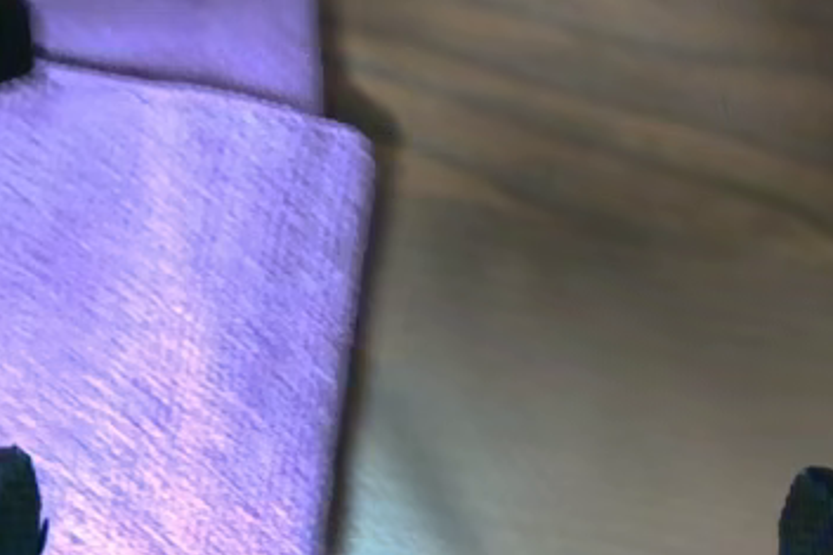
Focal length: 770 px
Operator: How far does the hand have to reach forward to get level with the purple cloth near [48, 272], in meters? Leave out the unit.
Robot: 0.101
Operator: Sideways move to line up with the purple cloth near [48, 272], please. I need it in meters.
Robot: left 0.092
